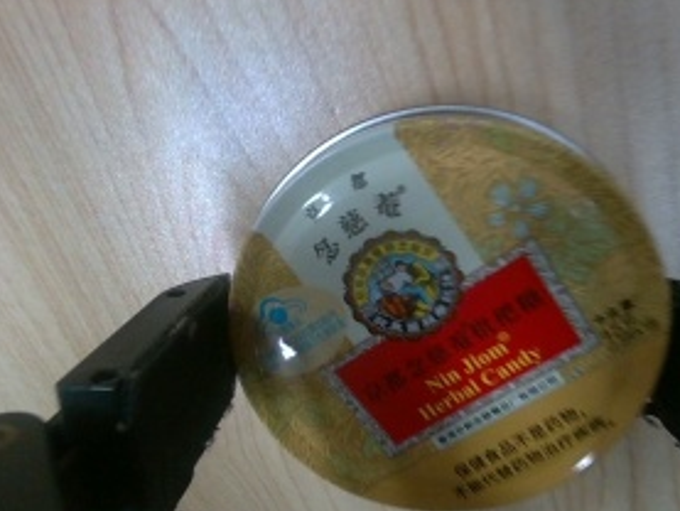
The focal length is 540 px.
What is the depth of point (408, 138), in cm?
7.2
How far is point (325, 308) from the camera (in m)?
0.080
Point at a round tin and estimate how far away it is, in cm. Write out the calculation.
Location: (450, 310)
Opposite edges: (301, 458), (595, 164)
Apparent span = √((595 − 301)² + (458 − 164)²) = 416 px
Physical span ≈ 6.3 cm
Distance from the camera = focal length × physical span / apparent span = 540 × 6.3 / 416 = 8.2 cm
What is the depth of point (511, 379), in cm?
8.1
